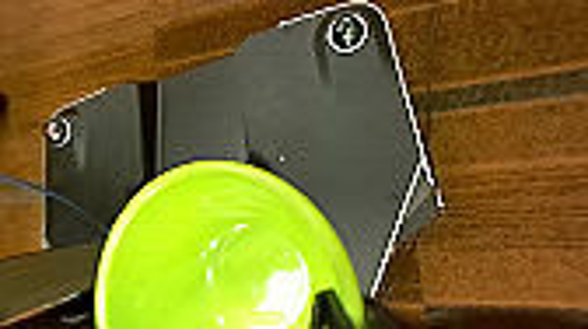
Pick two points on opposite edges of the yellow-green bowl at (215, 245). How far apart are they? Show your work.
Actual size ≈ 9.2 cm
Edge pixels: (103, 245), (341, 245)
Size in the image = 341 - 103 = 238 px
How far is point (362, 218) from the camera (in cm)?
39.8
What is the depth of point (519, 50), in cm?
60.9
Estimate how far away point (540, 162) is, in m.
0.594
